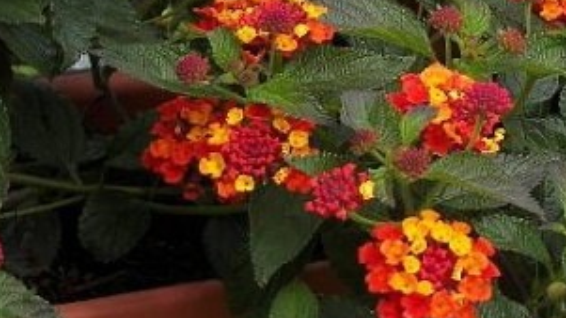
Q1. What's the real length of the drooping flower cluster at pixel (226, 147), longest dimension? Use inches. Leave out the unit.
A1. 2.4

